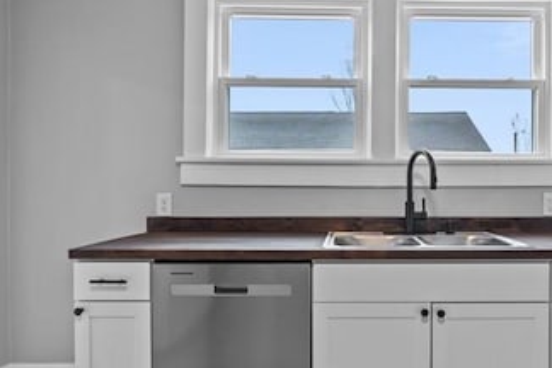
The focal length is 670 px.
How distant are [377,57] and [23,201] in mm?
1911

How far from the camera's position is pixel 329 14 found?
3427 millimetres

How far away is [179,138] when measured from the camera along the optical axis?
11.3ft

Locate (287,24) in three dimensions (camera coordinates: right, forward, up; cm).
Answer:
(6, 346, 81)

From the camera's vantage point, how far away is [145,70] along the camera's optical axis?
3470 millimetres

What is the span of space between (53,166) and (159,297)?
128 cm

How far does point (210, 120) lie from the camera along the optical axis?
11.3ft

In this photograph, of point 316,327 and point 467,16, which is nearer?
point 316,327

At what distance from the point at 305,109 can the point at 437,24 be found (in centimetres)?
80

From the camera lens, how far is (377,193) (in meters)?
3.34

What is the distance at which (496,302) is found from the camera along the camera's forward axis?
242cm

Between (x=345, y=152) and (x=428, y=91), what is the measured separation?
1.74 feet

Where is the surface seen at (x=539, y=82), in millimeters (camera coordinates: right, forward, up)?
(1331, 3290, 514)

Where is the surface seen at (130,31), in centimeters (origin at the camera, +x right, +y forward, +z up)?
(-71, 348, 76)

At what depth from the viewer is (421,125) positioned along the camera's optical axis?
3380 millimetres

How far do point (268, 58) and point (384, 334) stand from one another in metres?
1.62

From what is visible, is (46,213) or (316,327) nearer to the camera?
(316,327)

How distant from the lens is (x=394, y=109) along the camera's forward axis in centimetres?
332

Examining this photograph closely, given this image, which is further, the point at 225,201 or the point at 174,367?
the point at 225,201

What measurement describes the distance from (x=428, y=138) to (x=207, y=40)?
121 centimetres

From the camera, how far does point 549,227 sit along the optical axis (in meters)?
3.23
